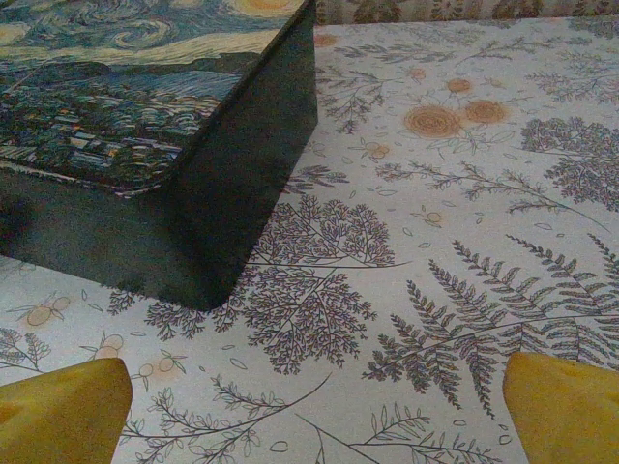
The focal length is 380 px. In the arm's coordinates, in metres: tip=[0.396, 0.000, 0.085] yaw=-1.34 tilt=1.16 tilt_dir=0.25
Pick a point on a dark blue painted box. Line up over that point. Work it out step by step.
Dark blue painted box: pixel (158, 118)
Going straight down, the gripper lands at: (327, 443)
Offset right in the image ~ -0.058 m
Offset up in the image ~ 0.094 m
Image right, in the arm's axes = (cos(yaw), sin(yaw)) = (cos(-1.34), sin(-1.34)) = (0.229, -0.973)
Image up, in the arm's axes = (-sin(yaw), cos(yaw)) = (0.973, 0.229)
Move = offset right * image right + offset up * image up = -0.058 * (0.229, -0.973) + 0.094 * (0.973, 0.229) = (0.078, 0.078) m
Goal = tip + move = (0.396, 0.000) + (0.078, 0.078) = (0.474, 0.078) m
Length of the move = sqrt(0.078**2 + 0.078**2) = 0.110 m
Lined up before the move (within 0.02 m)? 0.110 >= 0.02, so no
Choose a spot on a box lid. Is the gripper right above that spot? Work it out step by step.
Box lid: pixel (112, 84)
Going straight down, the gripper lands at: (327, 443)
Offset right in the image ~ -0.085 m
Offset up in the image ~ 0.122 m
Image right, in the arm's axes = (cos(yaw), sin(yaw)) = (cos(-1.34), sin(-1.34)) = (0.229, -0.973)
Image up, in the arm's axes = (-sin(yaw), cos(yaw)) = (0.973, 0.229)
Move = offset right * image right + offset up * image up = -0.085 * (0.229, -0.973) + 0.122 * (0.973, 0.229) = (0.099, 0.111) m
Goal = tip + move = (0.396, 0.000) + (0.099, 0.111) = (0.495, 0.111) m
Length of the move = sqrt(0.099**2 + 0.111**2) = 0.149 m
Lined up (within 0.02 m)? 0.149 >= 0.02, so no
